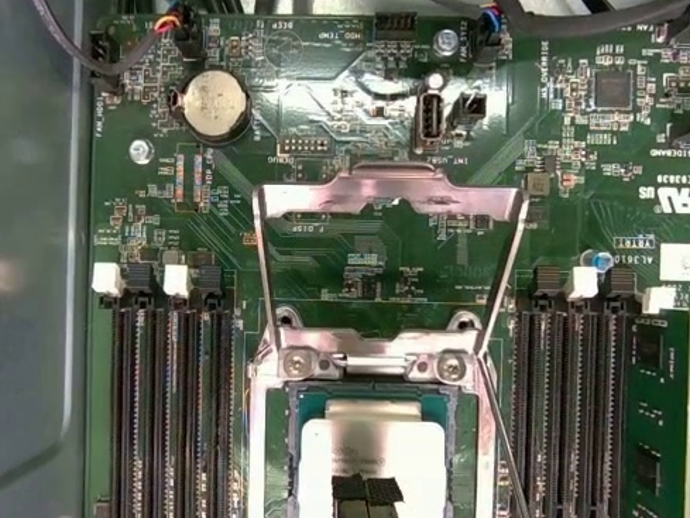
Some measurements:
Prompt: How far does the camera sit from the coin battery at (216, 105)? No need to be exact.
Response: About 170 millimetres.

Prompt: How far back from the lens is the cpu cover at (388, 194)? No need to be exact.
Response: About 125 millimetres.

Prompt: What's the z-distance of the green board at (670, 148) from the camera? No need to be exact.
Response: About 175 millimetres.

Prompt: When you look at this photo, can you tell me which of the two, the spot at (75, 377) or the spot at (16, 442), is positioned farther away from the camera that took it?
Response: The spot at (75, 377).

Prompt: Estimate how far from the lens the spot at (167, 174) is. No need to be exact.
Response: About 175 millimetres.

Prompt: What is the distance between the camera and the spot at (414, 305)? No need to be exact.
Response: About 173 millimetres.

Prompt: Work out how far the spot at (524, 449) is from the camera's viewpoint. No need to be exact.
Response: About 169 millimetres.

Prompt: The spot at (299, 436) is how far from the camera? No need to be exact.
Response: About 166 millimetres.

